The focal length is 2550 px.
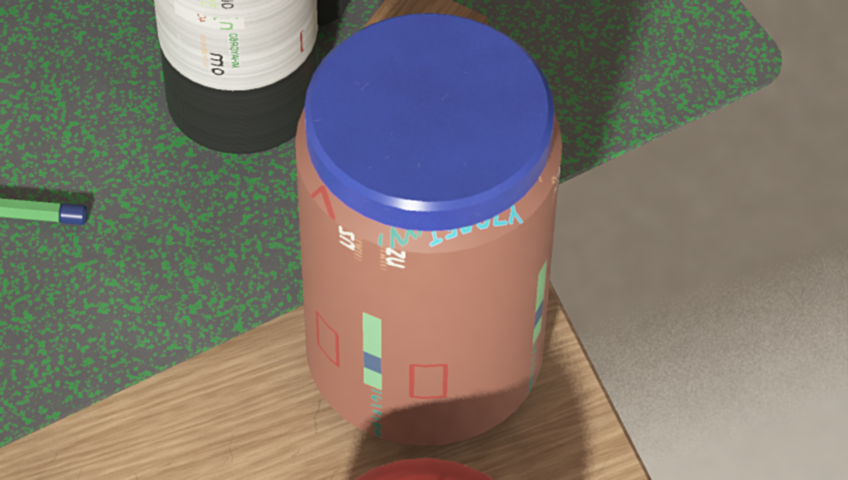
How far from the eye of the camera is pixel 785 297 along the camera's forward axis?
6.510 ft

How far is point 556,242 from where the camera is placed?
201.1cm

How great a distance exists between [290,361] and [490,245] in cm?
14.8

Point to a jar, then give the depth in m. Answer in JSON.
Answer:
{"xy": [426, 226], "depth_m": 0.796}

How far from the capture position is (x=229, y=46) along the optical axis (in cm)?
92.6

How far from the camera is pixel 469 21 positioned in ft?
2.722

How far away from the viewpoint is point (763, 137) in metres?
2.073

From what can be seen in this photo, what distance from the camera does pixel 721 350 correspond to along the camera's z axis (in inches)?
77.00

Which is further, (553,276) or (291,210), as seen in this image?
(553,276)

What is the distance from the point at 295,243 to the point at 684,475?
0.982 meters

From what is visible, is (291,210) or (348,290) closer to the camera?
(348,290)

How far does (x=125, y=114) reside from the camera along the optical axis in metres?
0.990

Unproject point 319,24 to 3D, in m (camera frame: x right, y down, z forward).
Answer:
(-0.042, -0.086, 1.014)

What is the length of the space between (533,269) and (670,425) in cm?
109.4

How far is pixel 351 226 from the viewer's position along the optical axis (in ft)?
2.643

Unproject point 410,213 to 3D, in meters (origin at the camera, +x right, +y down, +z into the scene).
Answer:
(-0.004, -0.008, 0.791)

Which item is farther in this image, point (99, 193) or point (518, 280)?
point (99, 193)

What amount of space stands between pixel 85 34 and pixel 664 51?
23.0 cm
